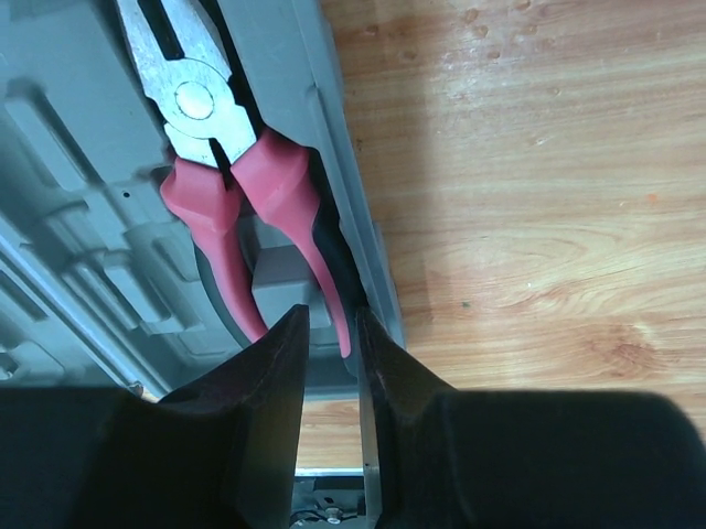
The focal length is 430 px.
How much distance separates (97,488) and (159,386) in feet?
0.584

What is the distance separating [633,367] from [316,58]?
192mm

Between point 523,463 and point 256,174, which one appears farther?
point 256,174

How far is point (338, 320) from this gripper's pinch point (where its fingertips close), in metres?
0.005

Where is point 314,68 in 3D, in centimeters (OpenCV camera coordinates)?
(-0.8, -4.4, 9.8)

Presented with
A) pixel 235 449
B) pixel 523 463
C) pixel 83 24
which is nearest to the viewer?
pixel 523 463

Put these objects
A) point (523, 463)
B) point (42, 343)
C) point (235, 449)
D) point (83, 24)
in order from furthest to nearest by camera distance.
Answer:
point (42, 343) → point (83, 24) → point (235, 449) → point (523, 463)

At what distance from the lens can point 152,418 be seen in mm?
41

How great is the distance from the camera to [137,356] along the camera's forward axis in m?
0.182

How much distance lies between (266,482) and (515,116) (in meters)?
0.115

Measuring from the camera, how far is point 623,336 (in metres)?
0.180

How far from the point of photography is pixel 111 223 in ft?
0.483

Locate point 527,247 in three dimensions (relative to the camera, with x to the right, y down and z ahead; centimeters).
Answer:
(6.4, -0.5, 15.5)

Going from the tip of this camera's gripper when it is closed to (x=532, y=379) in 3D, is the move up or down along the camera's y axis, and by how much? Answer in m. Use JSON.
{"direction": "down", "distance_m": 0.037}

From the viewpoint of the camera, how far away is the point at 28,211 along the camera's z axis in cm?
14.4

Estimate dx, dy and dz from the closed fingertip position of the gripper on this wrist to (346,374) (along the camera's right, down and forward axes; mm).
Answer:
(5, 29, 34)

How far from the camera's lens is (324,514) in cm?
33.2

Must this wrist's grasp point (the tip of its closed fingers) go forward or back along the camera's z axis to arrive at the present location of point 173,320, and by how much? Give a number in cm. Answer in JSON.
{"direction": "forward", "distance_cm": 2.9}

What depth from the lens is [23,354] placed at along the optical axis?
0.217m

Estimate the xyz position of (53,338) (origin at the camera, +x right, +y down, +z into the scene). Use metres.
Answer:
(-0.146, 0.038, 0.209)

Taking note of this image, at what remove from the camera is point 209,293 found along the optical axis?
0.153 metres

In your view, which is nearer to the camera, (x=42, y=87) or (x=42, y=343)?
(x=42, y=87)

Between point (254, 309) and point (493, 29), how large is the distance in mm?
116

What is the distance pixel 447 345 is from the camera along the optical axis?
19.5 cm

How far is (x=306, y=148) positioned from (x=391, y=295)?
2.26 inches

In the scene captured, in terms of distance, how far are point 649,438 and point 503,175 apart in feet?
0.381

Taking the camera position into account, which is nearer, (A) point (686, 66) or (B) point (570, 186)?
(A) point (686, 66)
